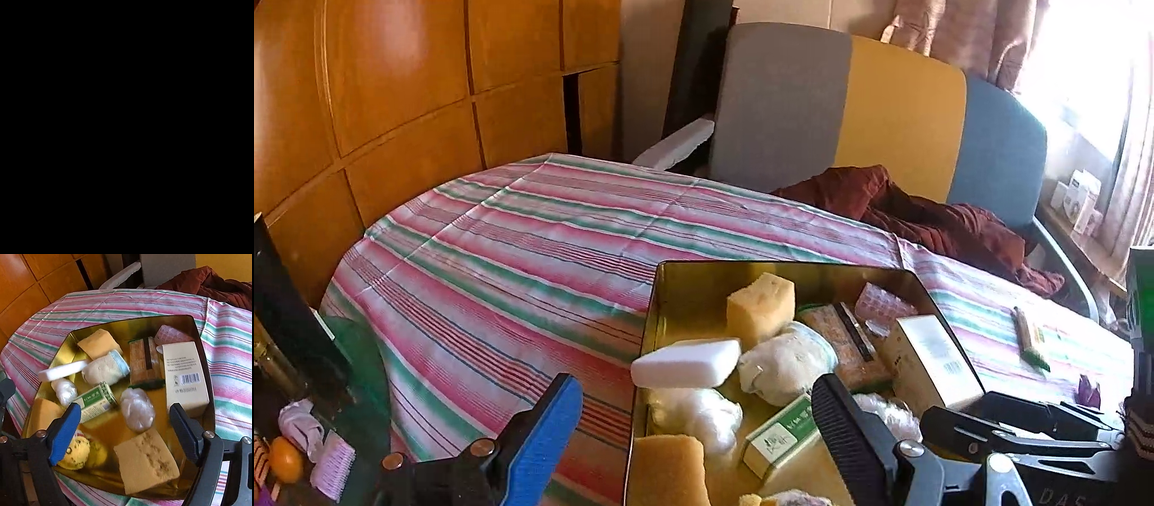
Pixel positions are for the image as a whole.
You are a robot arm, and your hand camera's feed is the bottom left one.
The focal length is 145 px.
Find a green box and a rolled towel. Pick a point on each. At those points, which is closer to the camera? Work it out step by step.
Green box: at (97, 402), depth ≈ 19.8 cm
Rolled towel: at (105, 368), depth ≈ 22.5 cm
Comparison: 19.8 < 22.5
Closer: green box
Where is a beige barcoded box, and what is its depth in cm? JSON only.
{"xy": [185, 372], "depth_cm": 16.5}
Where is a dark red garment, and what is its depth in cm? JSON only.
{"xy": [231, 291], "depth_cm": 34.9}
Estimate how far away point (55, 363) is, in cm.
27.3
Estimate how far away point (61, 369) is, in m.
0.222
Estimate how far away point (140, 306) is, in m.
0.385
